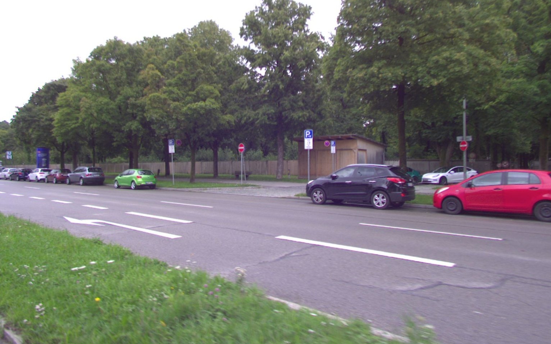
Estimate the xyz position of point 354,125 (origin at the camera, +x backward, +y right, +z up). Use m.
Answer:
(-37.78, 8.21, 4.66)

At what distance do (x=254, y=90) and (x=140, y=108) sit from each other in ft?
30.9

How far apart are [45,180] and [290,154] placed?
2670 centimetres

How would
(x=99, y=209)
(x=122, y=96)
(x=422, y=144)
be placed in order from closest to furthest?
(x=99, y=209) < (x=122, y=96) < (x=422, y=144)

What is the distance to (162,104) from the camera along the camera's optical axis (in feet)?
83.2

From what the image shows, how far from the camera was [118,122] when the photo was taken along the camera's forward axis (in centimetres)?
2925

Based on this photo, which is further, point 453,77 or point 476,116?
point 476,116

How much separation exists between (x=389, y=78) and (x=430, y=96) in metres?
3.10

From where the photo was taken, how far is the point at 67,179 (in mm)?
31107

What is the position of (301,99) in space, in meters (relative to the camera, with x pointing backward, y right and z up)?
(-27.48, 2.01, 5.45)

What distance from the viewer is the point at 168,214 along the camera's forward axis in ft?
35.5

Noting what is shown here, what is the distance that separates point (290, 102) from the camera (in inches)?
1060

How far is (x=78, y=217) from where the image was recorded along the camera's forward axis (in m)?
9.84

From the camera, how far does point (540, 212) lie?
35.9 ft

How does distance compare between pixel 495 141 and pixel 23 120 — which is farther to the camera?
pixel 495 141

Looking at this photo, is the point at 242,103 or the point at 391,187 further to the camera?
the point at 242,103

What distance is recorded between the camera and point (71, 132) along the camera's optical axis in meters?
33.2

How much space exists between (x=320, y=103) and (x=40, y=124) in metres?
30.1

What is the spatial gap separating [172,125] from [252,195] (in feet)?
25.6

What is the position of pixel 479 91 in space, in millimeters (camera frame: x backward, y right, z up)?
(-15311, 8413, 3237)

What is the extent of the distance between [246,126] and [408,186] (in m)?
21.2

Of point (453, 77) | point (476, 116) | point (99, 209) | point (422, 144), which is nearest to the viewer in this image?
point (99, 209)

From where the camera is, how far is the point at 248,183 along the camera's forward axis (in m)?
29.0
